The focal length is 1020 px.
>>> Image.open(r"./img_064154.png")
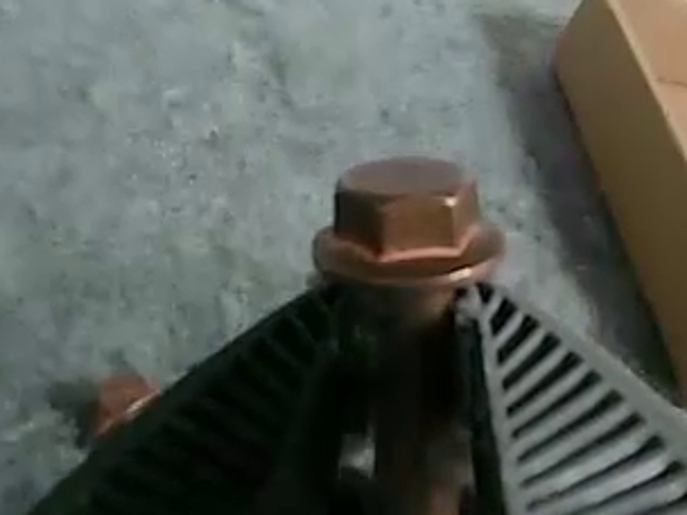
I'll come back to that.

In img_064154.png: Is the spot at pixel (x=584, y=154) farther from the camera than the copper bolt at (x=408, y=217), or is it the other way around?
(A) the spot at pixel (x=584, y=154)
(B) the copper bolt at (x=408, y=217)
A
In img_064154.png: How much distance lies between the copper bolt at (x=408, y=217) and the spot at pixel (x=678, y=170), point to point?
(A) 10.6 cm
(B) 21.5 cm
B
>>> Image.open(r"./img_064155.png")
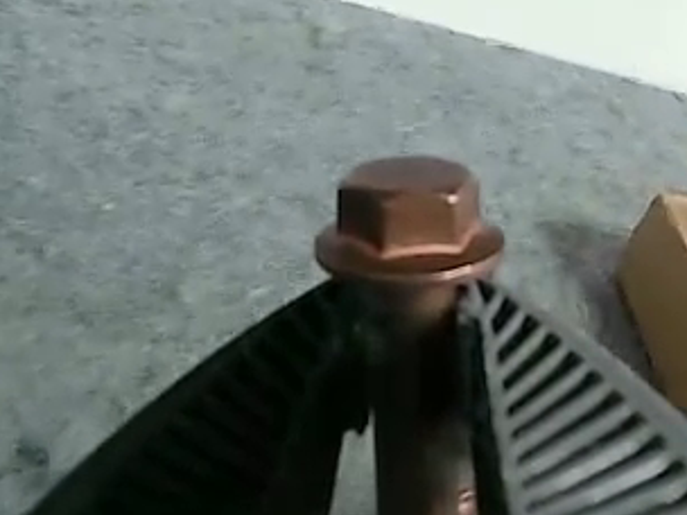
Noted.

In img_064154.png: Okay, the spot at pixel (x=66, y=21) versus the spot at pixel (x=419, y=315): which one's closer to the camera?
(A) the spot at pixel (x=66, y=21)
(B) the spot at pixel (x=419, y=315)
B
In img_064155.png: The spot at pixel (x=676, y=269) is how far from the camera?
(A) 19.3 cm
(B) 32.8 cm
B
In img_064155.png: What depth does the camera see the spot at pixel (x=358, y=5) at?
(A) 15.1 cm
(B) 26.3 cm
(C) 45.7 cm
C
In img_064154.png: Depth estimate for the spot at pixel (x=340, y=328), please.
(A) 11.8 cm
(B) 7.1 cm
A
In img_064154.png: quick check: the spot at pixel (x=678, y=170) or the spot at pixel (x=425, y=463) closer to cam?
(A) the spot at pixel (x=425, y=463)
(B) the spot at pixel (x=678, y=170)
A
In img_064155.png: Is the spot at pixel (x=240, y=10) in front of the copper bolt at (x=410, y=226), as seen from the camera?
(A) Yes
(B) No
B
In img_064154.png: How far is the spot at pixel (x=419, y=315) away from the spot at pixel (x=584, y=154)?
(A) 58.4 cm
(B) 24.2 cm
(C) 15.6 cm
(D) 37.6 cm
B
